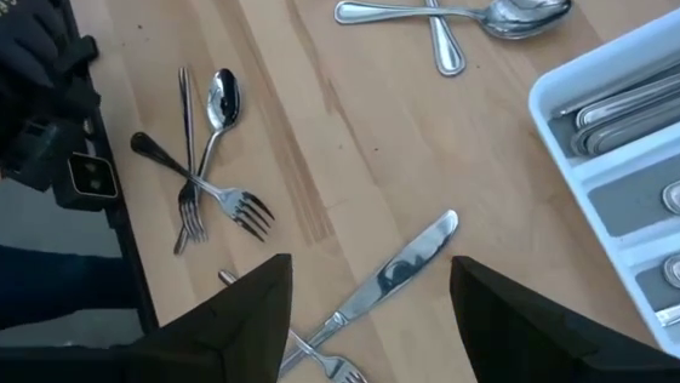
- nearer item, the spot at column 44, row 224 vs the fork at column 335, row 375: The fork at column 335, row 375.
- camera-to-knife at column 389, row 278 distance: 29.3 centimetres.
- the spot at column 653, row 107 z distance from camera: 25.1 centimetres.
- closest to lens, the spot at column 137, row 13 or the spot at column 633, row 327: The spot at column 633, row 327.
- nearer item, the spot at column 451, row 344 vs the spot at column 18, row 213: The spot at column 451, row 344.
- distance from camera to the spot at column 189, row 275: 34.6 centimetres.
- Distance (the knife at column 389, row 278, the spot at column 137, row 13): 37.5 centimetres.
